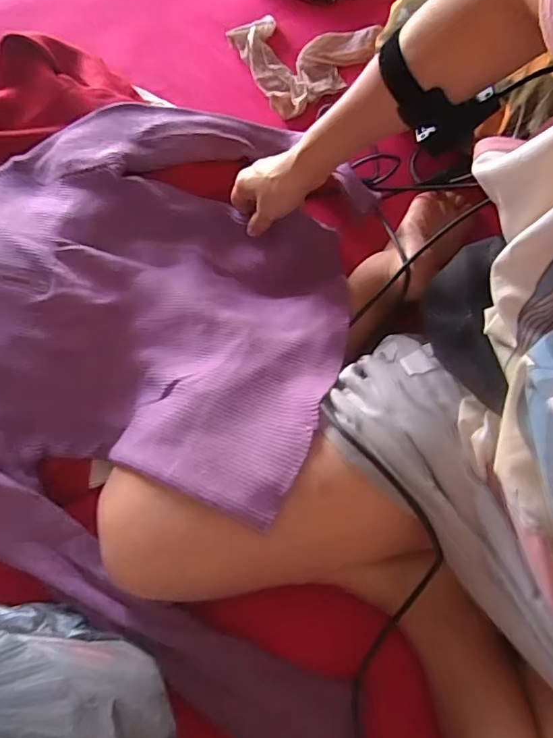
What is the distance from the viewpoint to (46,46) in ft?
2.095

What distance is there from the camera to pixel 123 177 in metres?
0.534

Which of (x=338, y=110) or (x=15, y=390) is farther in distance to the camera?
(x=15, y=390)

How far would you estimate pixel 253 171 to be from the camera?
49.4 centimetres

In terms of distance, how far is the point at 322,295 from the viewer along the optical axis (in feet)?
1.717

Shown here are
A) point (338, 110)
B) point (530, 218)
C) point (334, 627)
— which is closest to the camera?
point (530, 218)

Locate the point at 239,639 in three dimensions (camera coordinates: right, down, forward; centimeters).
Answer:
(-3.0, 22.7, 44.9)

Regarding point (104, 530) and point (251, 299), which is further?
point (251, 299)

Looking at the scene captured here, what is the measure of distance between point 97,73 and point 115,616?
0.608 metres

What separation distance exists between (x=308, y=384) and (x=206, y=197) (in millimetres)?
256

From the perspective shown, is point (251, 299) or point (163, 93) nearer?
point (251, 299)

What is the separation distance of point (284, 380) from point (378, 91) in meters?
0.244

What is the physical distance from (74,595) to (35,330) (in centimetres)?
24.0

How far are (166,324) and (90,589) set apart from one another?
0.781ft

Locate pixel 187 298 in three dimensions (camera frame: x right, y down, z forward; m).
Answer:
(-0.084, -0.069, 0.492)

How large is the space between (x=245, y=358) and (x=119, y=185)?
24.1 cm

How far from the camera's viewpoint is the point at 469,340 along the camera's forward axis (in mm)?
392

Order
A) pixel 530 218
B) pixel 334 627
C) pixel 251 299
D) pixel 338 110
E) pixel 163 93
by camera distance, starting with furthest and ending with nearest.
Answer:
1. pixel 163 93
2. pixel 251 299
3. pixel 334 627
4. pixel 338 110
5. pixel 530 218

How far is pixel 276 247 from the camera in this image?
55.9 cm

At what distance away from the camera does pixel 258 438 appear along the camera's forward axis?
416 mm

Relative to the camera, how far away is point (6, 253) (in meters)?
0.515

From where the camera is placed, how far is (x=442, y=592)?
465 millimetres

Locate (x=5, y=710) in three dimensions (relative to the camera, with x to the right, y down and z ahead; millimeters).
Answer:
(-128, 160, 257)
